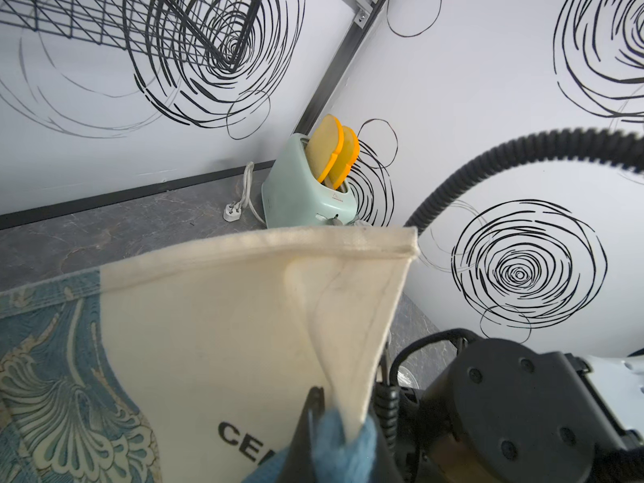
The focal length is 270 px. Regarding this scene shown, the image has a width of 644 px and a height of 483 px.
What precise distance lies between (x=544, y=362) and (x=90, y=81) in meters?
0.514

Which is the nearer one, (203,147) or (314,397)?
(314,397)

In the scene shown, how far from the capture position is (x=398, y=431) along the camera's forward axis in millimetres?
145

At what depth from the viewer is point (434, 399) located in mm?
133

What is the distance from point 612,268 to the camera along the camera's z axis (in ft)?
1.841

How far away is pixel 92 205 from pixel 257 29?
374 millimetres

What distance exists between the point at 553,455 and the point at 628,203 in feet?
2.261

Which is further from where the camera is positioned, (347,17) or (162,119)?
(347,17)

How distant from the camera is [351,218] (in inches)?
20.45

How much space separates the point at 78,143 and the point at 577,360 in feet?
1.863

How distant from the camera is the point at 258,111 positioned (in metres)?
0.615

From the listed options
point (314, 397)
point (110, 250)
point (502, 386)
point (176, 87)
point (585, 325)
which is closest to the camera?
point (314, 397)

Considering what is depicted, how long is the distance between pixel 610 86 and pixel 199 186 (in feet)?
2.648

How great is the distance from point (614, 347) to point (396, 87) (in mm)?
783

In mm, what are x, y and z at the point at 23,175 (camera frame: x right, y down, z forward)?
(-380, -79, 366)

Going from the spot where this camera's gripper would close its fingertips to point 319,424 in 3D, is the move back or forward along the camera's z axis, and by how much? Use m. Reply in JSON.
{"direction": "back", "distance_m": 0.019}

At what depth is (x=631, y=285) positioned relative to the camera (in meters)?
0.555

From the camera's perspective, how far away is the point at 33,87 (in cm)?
31.6

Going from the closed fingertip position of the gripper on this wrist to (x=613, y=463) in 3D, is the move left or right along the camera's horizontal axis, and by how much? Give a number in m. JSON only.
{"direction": "right", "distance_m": 0.113}

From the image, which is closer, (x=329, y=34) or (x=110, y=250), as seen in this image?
(x=110, y=250)

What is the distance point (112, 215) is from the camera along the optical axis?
43.0 centimetres

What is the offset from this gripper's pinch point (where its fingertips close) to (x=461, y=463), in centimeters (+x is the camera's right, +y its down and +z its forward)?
(5.7, 4.1, 2.1)

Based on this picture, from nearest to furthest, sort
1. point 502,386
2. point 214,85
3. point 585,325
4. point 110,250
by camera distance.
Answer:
point 502,386
point 110,250
point 214,85
point 585,325

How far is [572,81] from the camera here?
0.500m

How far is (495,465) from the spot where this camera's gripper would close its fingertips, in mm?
70

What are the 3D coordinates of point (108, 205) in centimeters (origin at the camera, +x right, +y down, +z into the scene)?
(-32.9, -5.1, 43.6)

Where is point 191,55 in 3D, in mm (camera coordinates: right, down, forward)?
(-194, -262, 420)
